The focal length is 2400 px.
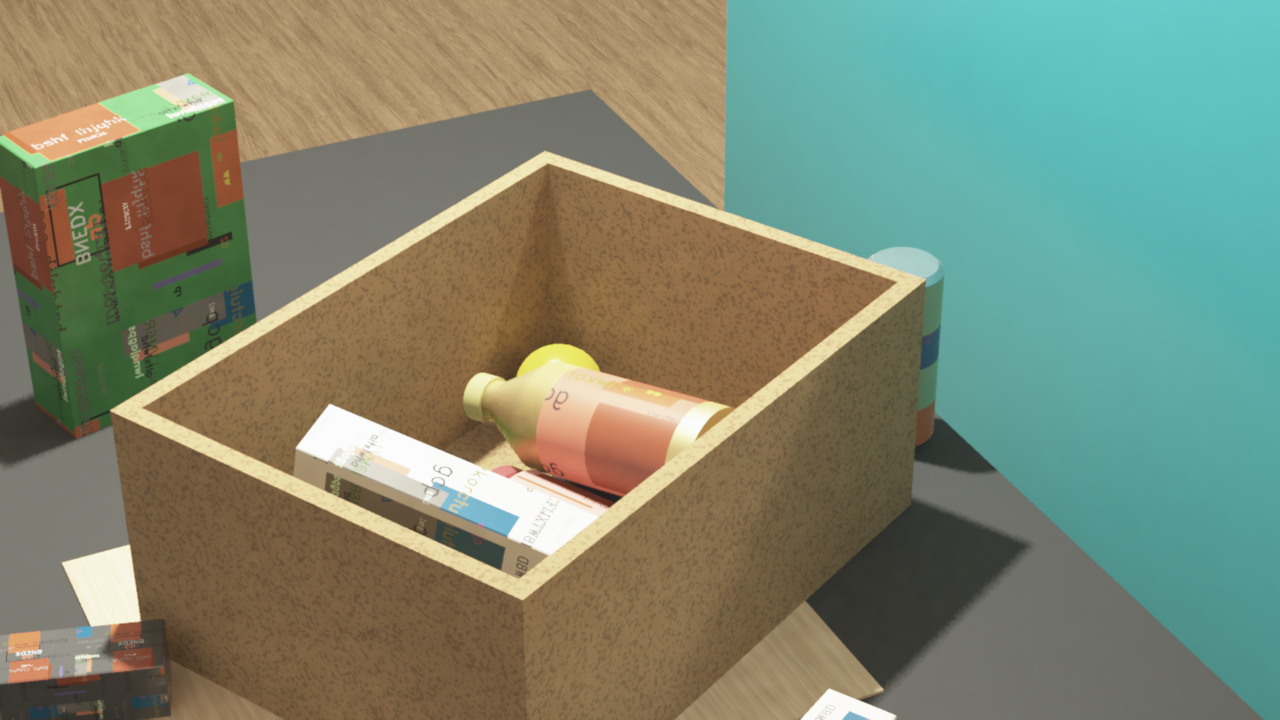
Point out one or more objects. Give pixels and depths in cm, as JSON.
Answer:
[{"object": "box", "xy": [126, 244], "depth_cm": 161.3}]

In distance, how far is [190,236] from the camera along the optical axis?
1646 millimetres

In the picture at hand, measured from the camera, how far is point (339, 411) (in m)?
1.41

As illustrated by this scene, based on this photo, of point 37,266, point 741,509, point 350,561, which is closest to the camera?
point 350,561

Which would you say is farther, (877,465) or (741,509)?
(877,465)

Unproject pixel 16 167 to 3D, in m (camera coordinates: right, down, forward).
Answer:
(-0.405, -0.125, 1.563)

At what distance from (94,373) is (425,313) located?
24.7 cm

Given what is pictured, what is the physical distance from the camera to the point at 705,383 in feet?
5.34

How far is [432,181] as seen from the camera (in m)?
1.97

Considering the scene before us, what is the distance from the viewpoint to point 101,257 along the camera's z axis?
160.4 cm

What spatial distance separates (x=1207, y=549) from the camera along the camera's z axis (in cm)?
166.1

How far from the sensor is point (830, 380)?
4.672ft

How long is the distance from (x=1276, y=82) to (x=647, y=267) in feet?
1.39

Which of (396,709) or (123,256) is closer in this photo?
(396,709)

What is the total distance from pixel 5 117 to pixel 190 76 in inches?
82.03

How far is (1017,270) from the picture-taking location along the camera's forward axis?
1805mm

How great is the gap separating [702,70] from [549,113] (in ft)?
5.59

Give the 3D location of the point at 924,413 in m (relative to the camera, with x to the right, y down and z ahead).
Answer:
(0.192, 0.036, 1.620)
